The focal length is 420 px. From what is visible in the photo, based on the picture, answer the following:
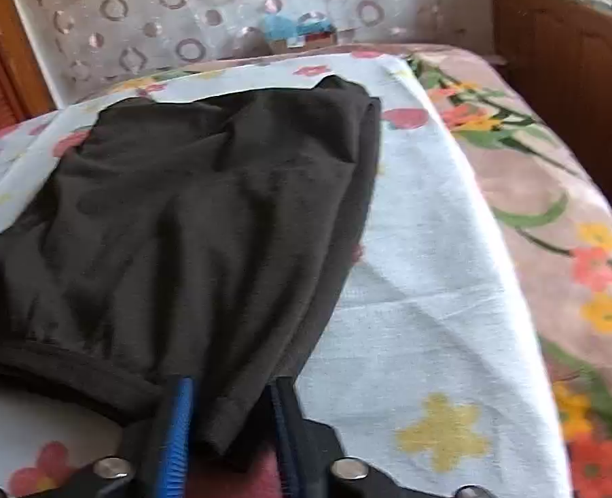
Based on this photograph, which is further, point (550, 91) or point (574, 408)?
point (550, 91)

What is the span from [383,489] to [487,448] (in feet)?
0.24

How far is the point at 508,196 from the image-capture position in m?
0.64

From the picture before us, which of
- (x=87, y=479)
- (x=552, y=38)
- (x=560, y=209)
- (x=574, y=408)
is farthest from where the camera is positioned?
(x=552, y=38)

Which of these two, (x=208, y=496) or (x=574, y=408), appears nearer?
(x=208, y=496)

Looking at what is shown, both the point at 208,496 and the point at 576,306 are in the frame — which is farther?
the point at 576,306

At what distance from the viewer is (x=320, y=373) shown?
0.16 metres

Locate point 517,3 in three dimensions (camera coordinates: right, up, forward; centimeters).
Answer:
(105.0, 117.0, 170.6)

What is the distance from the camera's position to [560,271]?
1.625ft

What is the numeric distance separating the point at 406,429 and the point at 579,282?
18.08 inches

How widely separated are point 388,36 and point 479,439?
2.38 metres

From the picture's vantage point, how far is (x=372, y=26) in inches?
84.01

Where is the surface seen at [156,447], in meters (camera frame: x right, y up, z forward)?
(-0.031, -0.042, 0.084)

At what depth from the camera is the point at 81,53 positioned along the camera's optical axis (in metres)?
2.17

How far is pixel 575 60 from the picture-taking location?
1414 mm

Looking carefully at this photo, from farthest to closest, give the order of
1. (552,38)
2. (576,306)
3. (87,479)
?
(552,38), (576,306), (87,479)

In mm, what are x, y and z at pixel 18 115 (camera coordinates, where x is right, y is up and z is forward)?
(-990, 508, 1303)

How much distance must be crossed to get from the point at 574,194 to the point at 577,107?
1.21 meters

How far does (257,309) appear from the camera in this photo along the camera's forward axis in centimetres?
15.9

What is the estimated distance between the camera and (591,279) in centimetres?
47.7

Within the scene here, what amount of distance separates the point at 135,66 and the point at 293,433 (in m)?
2.59

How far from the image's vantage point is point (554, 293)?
46.8 centimetres

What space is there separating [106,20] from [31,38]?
493mm
